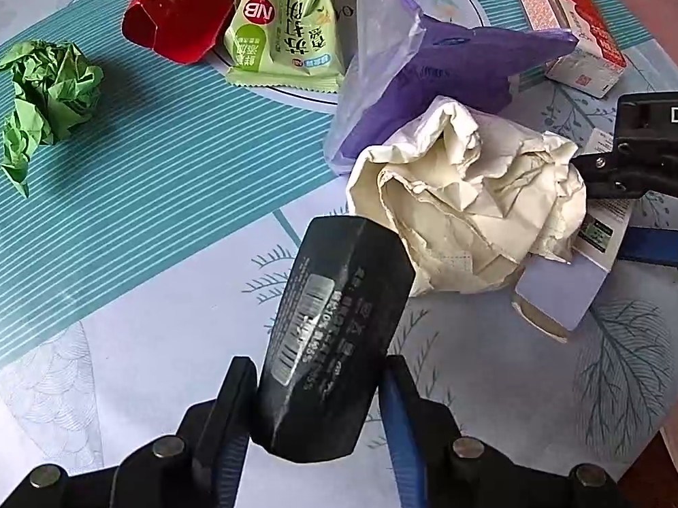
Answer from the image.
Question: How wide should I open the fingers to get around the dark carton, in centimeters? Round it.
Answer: 3 centimetres

